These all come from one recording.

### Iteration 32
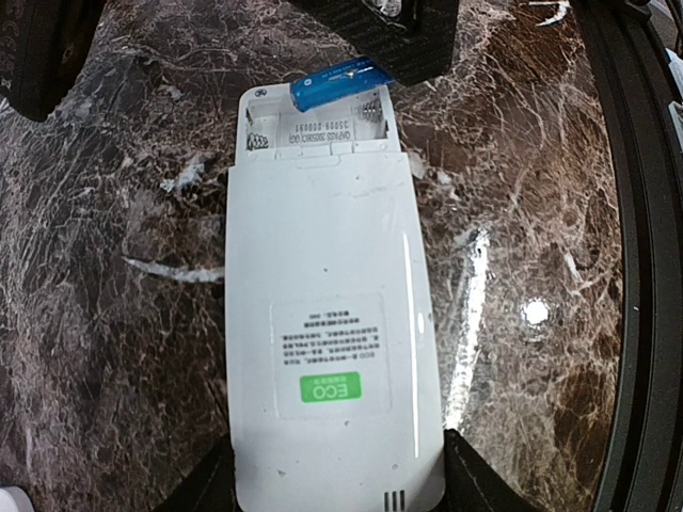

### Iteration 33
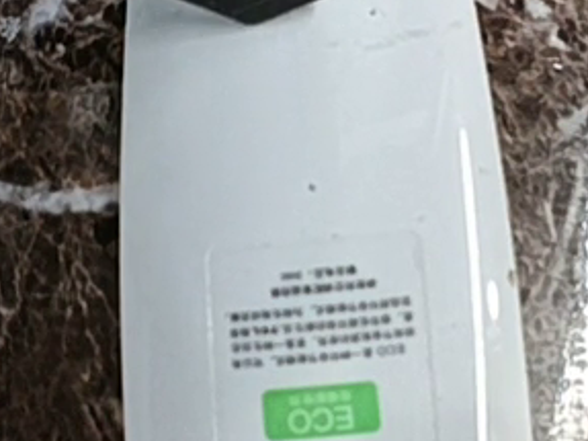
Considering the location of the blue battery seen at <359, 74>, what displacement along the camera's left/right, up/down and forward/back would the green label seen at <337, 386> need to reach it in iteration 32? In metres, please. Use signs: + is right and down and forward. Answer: [+0.006, -0.083, +0.009]
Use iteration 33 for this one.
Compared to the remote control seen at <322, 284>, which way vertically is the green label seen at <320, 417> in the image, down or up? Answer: down
